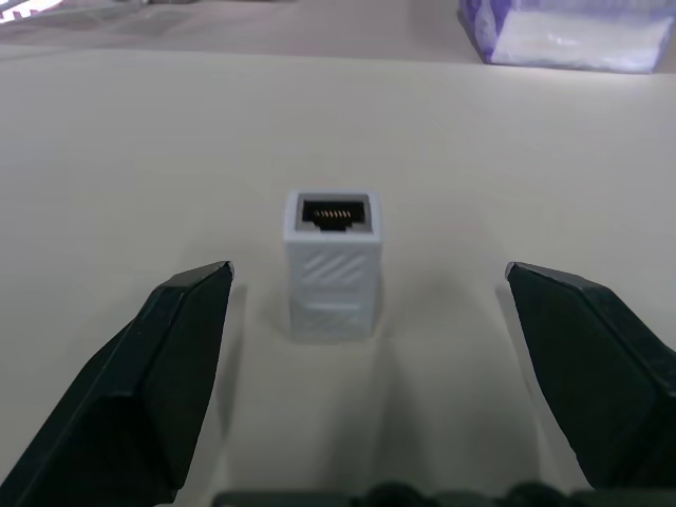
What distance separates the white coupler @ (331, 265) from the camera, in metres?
0.094 metres.
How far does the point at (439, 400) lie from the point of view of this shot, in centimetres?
9.6 centimetres.
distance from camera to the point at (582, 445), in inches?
2.8 inches.
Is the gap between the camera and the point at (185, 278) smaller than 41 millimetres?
No.
